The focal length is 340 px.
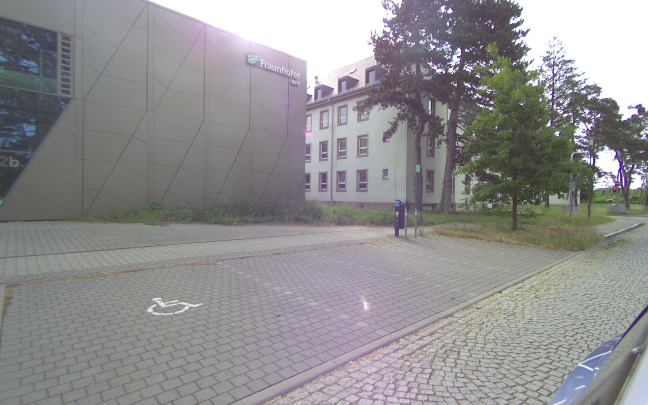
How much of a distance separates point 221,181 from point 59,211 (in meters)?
7.14

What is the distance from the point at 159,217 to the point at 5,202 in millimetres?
5310

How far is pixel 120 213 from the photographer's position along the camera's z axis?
48.7 ft

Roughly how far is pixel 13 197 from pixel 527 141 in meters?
20.4

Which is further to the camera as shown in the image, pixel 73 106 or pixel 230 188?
pixel 230 188

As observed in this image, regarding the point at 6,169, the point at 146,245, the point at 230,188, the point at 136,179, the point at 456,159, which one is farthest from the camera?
the point at 456,159

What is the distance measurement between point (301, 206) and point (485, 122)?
9481 millimetres

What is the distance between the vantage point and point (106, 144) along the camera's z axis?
48.2 ft

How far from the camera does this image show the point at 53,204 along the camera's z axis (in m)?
13.5

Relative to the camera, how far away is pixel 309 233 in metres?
12.7

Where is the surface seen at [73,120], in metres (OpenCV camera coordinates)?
(-10.18, -3.12, 13.87)

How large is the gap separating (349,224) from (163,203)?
903 centimetres

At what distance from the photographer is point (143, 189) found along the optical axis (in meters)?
15.7

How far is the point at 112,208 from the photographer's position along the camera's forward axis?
1408cm

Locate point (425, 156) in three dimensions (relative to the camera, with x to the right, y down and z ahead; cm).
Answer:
(1010, -390, 3213)

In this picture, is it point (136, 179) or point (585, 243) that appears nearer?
point (585, 243)

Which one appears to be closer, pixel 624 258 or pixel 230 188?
pixel 624 258

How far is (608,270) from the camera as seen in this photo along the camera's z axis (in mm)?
7339

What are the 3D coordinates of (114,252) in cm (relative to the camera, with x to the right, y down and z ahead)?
(-483, 121, 787)

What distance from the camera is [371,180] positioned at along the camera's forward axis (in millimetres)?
33178

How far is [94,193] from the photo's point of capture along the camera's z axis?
14.4 m

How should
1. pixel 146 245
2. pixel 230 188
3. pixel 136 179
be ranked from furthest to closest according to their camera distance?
pixel 230 188 → pixel 136 179 → pixel 146 245

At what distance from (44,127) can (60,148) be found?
0.90m
